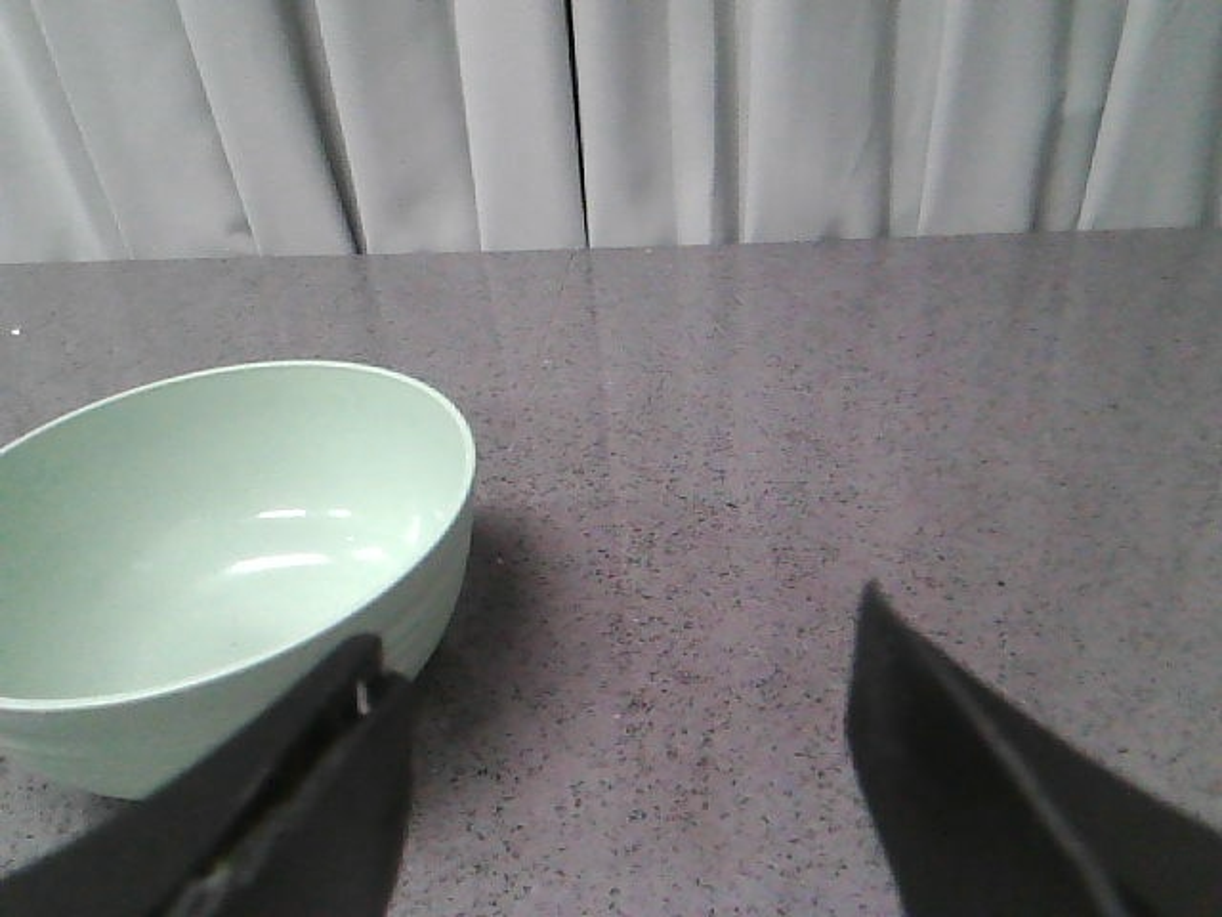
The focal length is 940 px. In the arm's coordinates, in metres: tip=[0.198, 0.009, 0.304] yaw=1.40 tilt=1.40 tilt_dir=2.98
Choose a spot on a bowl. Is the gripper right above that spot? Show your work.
Bowl: at (205, 526)
Spot straight below the gripper: below the image
Gap right in the image ≈ -0.197 m
Gap up in the image ≈ 0.262 m
Image right, in the arm's axes = (cos(yaw), sin(yaw)) = (cos(1.40), sin(1.40)) = (0.170, 0.985)
Image up, in the arm's axes = (-sin(yaw), cos(yaw)) = (-0.985, 0.170)
Move = gap right · image right + gap up · image up = -0.197 · (0.170, 0.985) + 0.262 · (-0.985, 0.170) = (-0.292, -0.150) m
Target = tip + move = (0.198, 0.009) + (-0.292, -0.150) = (-0.094, -0.141) m
Length of the move = √((-0.292)² + (-0.150)²) = 0.328 m
Lined up (within 0.02 m)? 0.328 ≥ 0.02, so no
